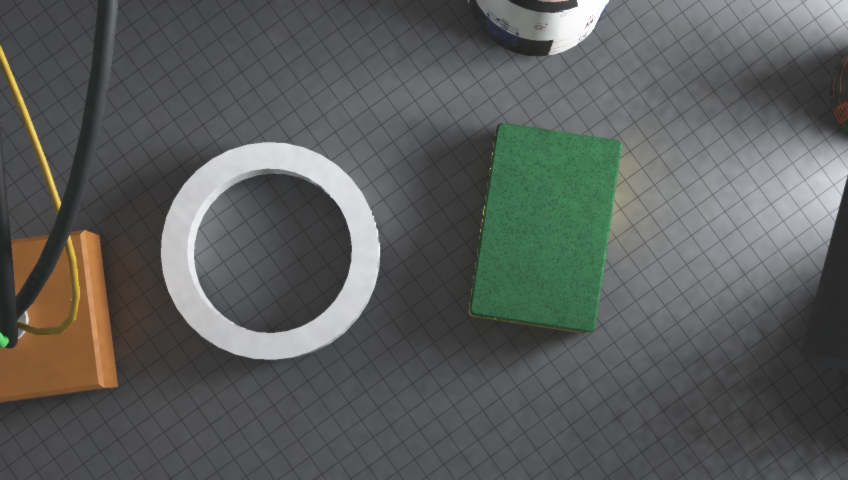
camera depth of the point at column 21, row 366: 89.8 centimetres
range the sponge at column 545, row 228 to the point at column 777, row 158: 12.1 centimetres
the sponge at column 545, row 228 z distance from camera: 91.1 centimetres
